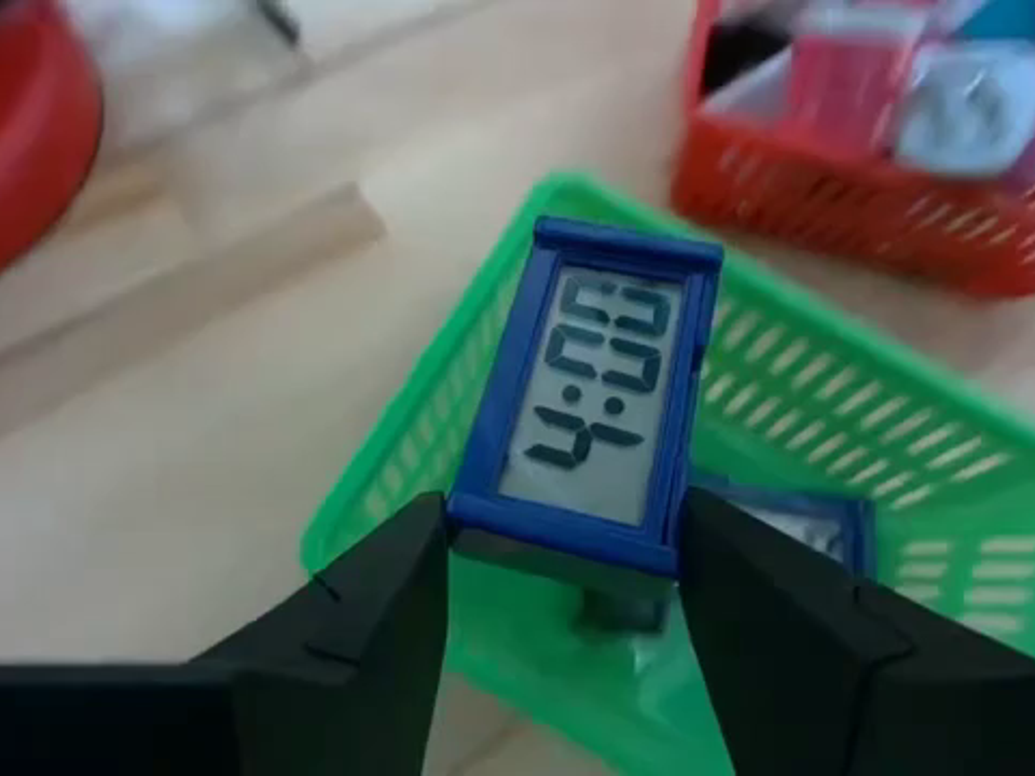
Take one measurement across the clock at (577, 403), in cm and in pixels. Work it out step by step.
Actual span: about 3.3 cm
Edges: (485, 389), (690, 422)
Span in pixels = sqrt((690 - 485)^2 + (422 - 389)^2) = 208 px
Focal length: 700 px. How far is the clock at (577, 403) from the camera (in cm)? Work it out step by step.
Distance = focal length * actual span / span in pixels = 700 * 3.3 / 208 = 11.1 cm
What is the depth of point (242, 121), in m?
0.227
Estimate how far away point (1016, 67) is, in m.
0.169
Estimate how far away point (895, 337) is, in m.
0.230
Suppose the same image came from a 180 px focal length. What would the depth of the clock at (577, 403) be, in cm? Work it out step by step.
Distance = focal length * actual span / span in pixels = 180 * 3.3 / 208 = 2.9 cm
